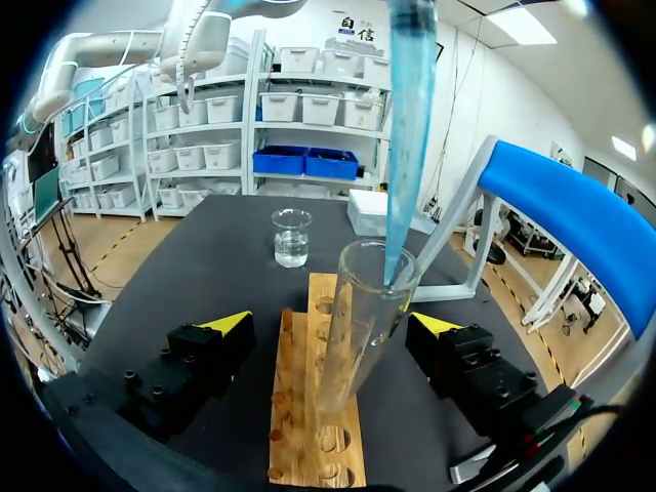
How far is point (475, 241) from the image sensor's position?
59.40 inches

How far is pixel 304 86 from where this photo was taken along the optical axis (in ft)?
5.483

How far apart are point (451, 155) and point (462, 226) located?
37.40 inches

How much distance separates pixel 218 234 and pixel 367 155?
2.049 meters

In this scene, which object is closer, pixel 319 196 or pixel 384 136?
pixel 384 136

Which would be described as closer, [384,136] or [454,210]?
[454,210]

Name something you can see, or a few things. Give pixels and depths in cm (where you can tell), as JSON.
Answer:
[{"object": "wooden rack", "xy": [291, 410], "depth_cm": 15.5}, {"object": "test tube", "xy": [360, 327]}]

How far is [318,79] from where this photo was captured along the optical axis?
130.0cm

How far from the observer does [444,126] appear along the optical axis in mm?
1986

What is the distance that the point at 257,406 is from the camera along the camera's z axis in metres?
0.162

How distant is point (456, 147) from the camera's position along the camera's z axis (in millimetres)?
2129

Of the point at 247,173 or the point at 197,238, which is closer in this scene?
the point at 197,238

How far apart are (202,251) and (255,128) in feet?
5.167

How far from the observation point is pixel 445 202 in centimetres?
250.8

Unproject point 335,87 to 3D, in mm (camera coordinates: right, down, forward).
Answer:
(30, -1401, 1647)

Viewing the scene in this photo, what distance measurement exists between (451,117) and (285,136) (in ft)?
6.124

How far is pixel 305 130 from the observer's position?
2.006 metres

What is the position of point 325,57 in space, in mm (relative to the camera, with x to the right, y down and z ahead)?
(-54, -1401, 1237)
